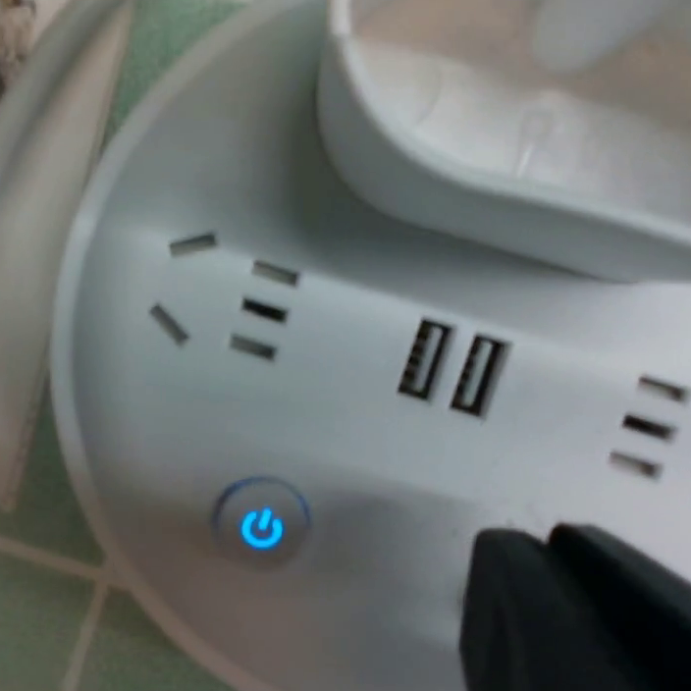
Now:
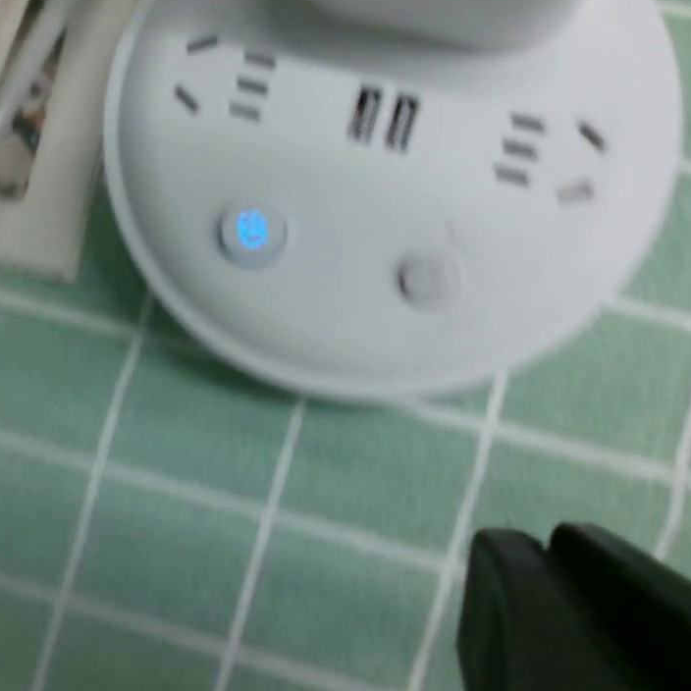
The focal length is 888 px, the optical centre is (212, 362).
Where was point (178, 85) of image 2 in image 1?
[155, 303]
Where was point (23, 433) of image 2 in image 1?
out of view
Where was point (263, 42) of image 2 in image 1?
[283, 248]
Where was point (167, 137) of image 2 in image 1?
[140, 376]
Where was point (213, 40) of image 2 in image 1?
[209, 239]
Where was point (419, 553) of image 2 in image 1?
out of view
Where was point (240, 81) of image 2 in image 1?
[248, 303]
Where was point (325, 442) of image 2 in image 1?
out of view
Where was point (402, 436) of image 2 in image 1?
out of view
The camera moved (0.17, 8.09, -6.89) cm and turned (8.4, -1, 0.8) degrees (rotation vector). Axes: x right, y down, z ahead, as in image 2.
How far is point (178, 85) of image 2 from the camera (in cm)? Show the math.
In image 1: (155, 303)
Lens distortion: small
Without the rotation = (155, 303) rotated by (-8.4, 1, -0.8) degrees = (171, 434)
Disparity in y = 434 - 85 = 349 px
Pixels from centre = 434 - 362 = 72 px
Depth = (focal length × move down - pixels from centre × move ahead) / disparity = (888 × 8.09 - 72 × (-6.89)) / 349 = (7183.92 - (-496.08)) / 349 = 7680 / 349 = 22.0 cm
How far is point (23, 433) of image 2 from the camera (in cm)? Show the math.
In image 1: out of view, so can't triangulate
Estimated depth ≈ 25.0 cm
